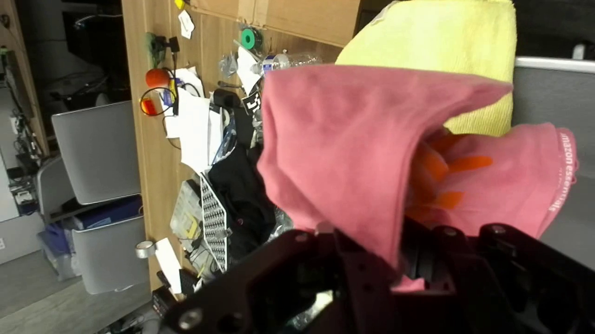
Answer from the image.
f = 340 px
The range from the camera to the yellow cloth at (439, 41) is 0.273 m.
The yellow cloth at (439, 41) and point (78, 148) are 1.666 m apart.
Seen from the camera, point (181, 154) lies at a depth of 1.333 m.
